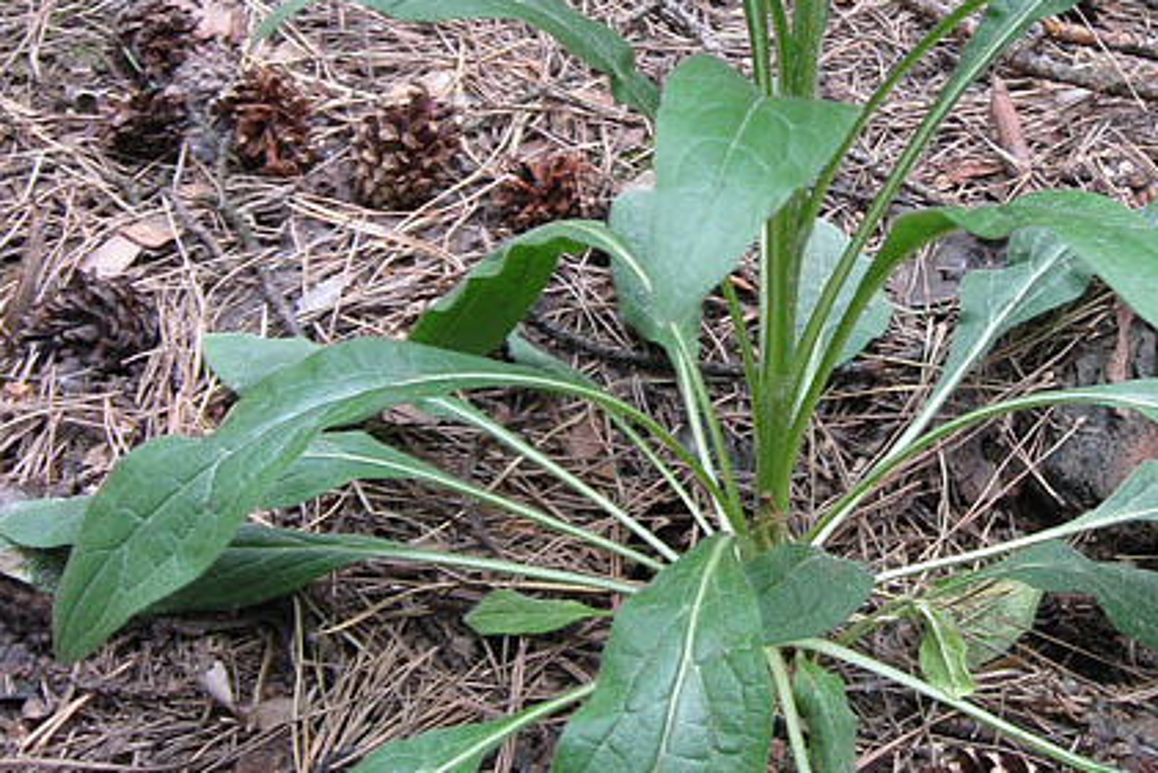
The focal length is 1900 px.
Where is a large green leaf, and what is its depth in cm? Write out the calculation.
Location: (237, 477)
Edge pixels: (56, 598), (551, 372)
Apparent size = sqrt((551 - 56)^2 + (598 - 372)^2) = 544 px
Actual size ≈ 15.5 cm
Depth = focal length * actual size / apparent size = 1900 * 15.5 / 544 = 54.1 cm
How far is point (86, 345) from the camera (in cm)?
67.5
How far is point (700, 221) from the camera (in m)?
0.429
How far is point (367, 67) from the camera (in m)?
0.818
